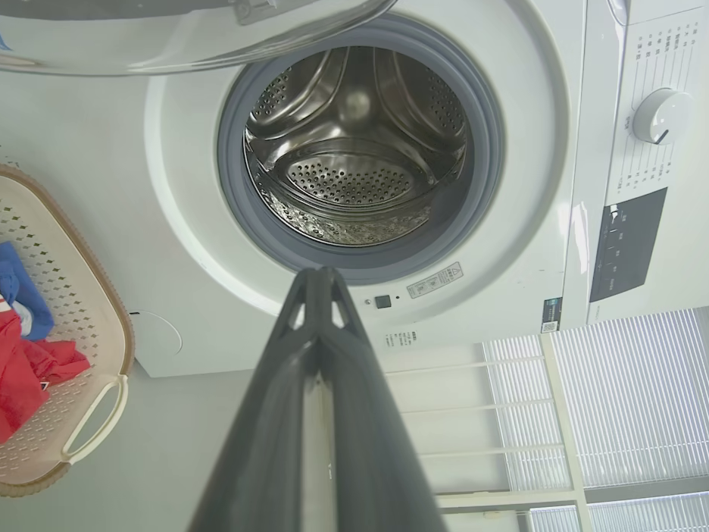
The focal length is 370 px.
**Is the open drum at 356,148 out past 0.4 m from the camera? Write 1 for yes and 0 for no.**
1

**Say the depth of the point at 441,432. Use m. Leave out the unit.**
1.87

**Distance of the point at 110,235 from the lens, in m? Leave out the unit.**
0.49

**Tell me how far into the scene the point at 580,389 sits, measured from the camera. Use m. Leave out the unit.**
1.73

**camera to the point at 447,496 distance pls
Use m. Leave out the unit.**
1.72

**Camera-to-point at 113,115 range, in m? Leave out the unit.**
0.40

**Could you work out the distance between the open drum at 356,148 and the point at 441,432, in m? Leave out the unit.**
1.57

